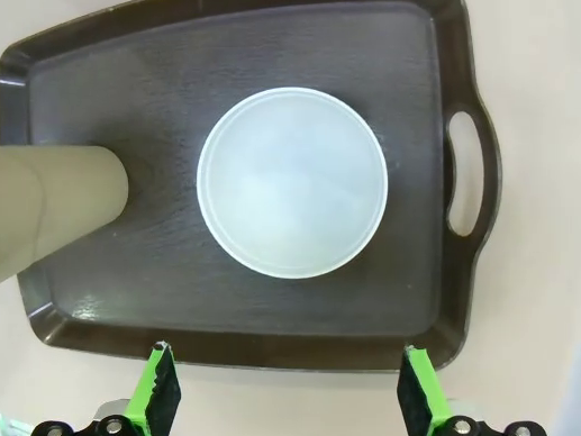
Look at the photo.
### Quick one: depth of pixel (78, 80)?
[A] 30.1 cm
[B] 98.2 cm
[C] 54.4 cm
A

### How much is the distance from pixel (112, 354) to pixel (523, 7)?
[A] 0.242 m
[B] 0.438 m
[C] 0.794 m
B

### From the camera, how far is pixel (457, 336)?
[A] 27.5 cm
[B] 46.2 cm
A

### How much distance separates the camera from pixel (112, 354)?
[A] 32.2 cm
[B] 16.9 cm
A

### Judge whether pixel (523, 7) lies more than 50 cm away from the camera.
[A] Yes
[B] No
B

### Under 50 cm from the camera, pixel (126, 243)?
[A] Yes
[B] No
A

